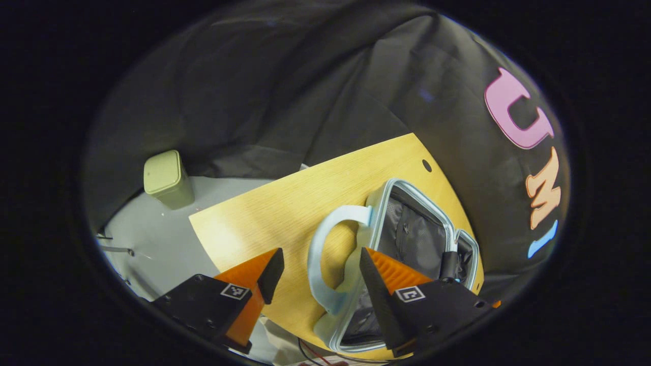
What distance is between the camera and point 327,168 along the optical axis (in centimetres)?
26.3

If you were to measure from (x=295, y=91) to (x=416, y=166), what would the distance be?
1.706ft

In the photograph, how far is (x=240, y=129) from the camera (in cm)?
54.9

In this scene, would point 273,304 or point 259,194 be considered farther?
point 259,194

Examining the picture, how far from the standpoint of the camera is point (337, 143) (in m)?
0.866

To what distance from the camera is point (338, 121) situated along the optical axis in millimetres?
762

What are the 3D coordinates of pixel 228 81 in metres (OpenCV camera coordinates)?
(-0.287, -0.353, 0.320)

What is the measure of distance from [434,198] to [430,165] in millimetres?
173

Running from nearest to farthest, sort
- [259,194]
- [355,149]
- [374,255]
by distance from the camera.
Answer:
[374,255], [259,194], [355,149]

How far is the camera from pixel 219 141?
0.542 meters

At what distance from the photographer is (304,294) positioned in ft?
0.485

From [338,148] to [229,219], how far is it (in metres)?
0.805

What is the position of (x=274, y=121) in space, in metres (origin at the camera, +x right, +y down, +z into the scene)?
(-0.207, -0.305, 0.605)

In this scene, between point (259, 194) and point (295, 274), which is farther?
point (259, 194)

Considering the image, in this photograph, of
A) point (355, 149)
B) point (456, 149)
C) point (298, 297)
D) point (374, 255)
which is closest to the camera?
point (374, 255)

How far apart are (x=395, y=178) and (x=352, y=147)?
65.7 cm

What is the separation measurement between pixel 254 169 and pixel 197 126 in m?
0.383

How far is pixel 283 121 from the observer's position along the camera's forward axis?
62.8 centimetres

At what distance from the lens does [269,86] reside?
43.3 centimetres

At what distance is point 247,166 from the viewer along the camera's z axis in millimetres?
723

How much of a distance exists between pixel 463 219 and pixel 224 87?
1024 millimetres

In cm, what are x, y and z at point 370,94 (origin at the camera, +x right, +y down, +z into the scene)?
(20.0, -46.2, 59.6)
